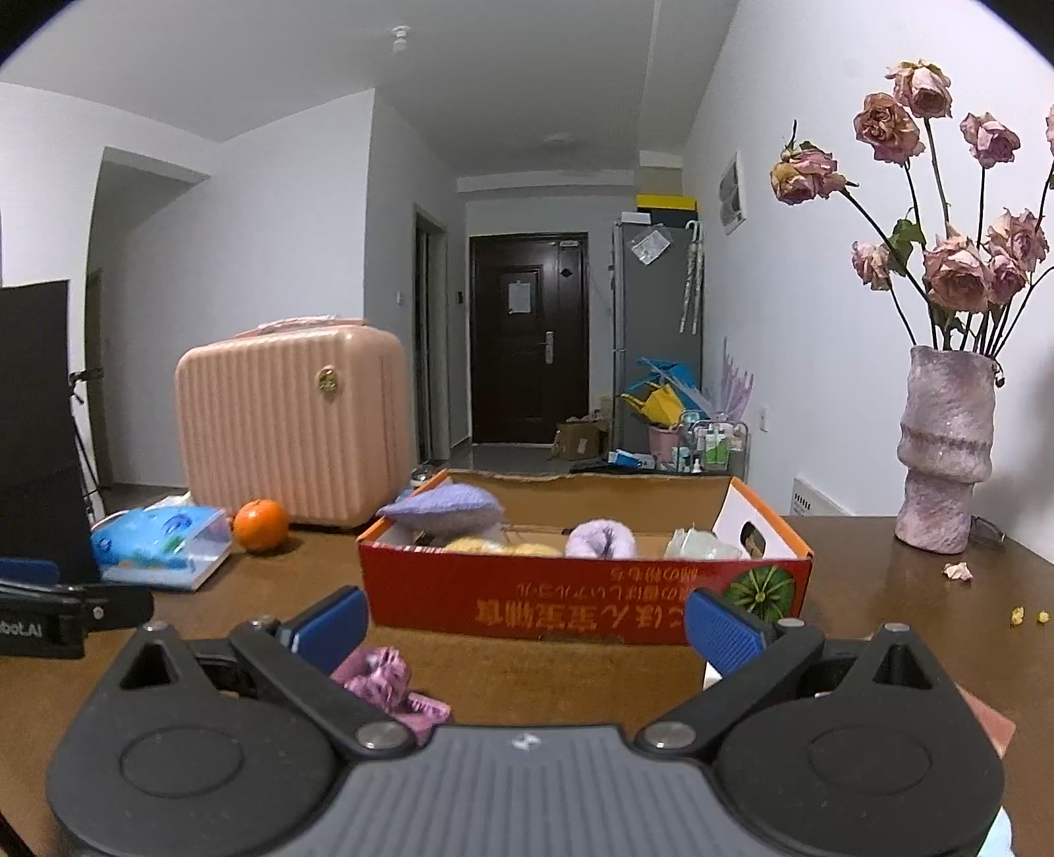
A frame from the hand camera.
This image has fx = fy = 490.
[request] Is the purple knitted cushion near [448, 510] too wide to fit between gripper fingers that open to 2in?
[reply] no
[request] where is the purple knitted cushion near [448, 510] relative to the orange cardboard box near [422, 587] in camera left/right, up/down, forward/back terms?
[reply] 0.6in right; 2.1in up; 1.3in forward
